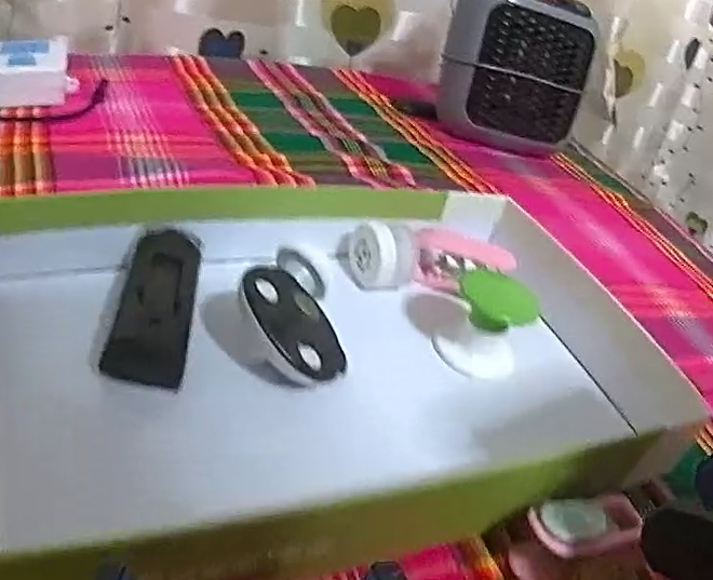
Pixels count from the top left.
<question>How far into the scene is the point at x=41, y=493, counting from the camera (inches)?</question>
<answer>6.2 in</answer>
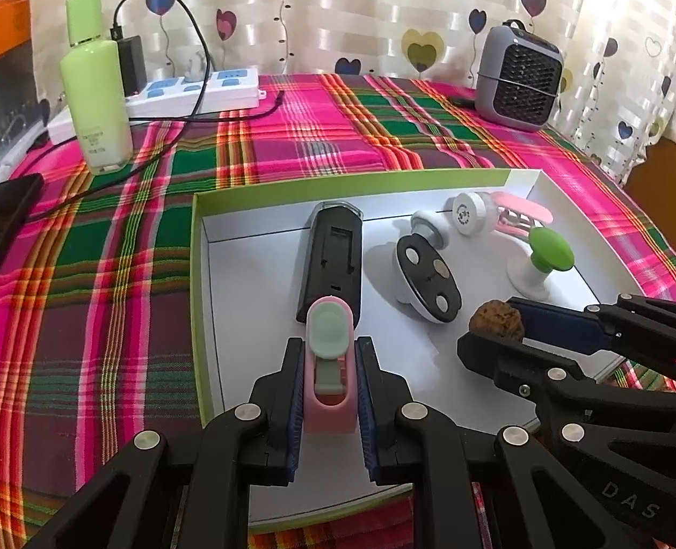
<question>How far into the scene is the point at x=109, y=72, counting from the camera (inches)?</question>
<answer>6.5 in</answer>
